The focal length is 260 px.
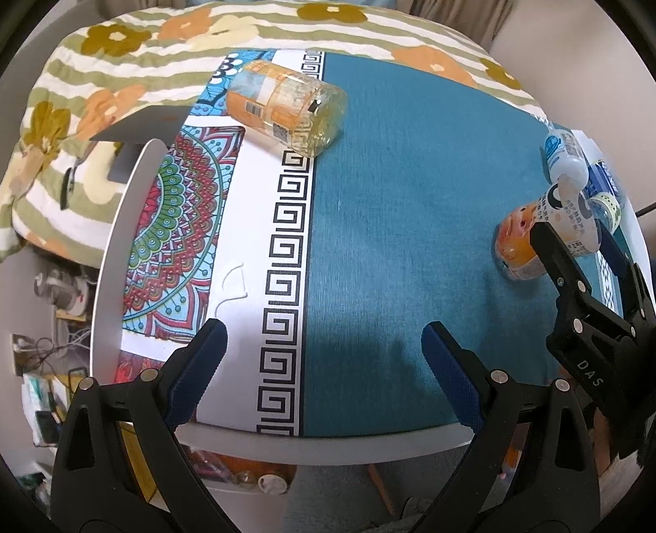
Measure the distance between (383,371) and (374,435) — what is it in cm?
4.5

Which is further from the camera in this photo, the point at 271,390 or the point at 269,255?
the point at 269,255

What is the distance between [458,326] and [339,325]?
0.288 ft

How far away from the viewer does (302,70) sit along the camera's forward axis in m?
0.224

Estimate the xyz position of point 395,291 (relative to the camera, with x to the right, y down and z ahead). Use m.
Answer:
(0.045, 0.017, 0.167)

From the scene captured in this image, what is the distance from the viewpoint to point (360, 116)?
20.9 cm

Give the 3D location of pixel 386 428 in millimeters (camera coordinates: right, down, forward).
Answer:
(38, 105, 138)

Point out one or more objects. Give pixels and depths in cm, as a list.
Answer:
- orange label (285, 111): 14.5 cm

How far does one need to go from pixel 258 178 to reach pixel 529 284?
25.2 cm

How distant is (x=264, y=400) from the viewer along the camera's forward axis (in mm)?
136

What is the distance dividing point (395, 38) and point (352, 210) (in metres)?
0.838

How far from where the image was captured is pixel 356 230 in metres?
0.177

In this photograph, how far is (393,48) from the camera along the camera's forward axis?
551 mm

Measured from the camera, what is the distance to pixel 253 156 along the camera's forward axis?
18.5 cm

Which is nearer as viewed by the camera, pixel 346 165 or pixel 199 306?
pixel 199 306

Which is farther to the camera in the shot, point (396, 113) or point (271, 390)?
point (396, 113)

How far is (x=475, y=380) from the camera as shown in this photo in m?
0.068

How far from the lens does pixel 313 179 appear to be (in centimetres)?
18.4
